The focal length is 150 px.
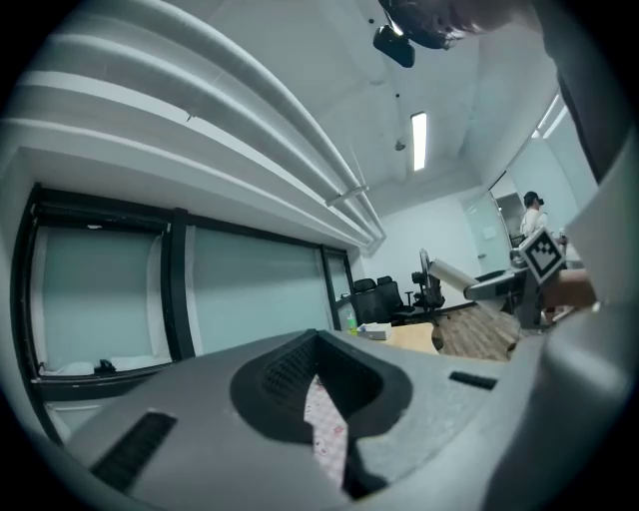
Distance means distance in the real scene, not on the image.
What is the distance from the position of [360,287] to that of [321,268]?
592 millimetres

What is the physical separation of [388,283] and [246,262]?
2.758m

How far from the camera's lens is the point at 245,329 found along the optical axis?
0.951 metres

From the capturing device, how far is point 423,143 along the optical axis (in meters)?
1.571

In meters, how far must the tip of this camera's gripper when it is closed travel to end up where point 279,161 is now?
0.933

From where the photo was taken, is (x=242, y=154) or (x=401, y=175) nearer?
(x=242, y=154)

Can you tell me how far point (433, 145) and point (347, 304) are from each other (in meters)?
3.537

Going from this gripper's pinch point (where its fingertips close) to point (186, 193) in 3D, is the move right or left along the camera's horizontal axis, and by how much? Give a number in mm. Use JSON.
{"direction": "left", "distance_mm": 657}

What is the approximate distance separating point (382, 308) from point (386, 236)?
1986mm

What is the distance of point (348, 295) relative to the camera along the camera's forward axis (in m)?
2.490

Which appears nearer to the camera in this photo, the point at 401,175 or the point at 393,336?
the point at 393,336

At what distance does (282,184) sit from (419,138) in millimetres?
2007

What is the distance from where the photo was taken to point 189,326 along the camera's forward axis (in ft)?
1.924

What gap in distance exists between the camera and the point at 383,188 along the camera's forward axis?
3.541 meters

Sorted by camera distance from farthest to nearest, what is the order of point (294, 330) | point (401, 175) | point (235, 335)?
point (401, 175) > point (294, 330) > point (235, 335)

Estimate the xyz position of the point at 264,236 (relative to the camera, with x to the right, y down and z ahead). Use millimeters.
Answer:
(-467, -171, 1260)

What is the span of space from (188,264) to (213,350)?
544 mm

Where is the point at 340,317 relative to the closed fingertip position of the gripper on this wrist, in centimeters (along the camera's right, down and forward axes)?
(33.2, 87.1, 201.5)

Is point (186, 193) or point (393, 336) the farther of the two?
point (393, 336)

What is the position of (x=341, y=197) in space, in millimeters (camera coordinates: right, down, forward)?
(216, -529, 1297)

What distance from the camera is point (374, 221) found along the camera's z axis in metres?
2.162

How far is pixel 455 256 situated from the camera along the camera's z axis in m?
2.559

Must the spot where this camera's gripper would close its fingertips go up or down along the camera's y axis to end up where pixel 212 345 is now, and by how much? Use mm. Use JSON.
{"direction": "down", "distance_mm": 499}

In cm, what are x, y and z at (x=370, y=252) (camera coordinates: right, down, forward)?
(129.3, -9.0, 356.4)

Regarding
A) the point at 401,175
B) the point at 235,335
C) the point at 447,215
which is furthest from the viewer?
the point at 401,175

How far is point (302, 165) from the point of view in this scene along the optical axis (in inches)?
34.24

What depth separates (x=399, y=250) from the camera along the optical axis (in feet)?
10.553
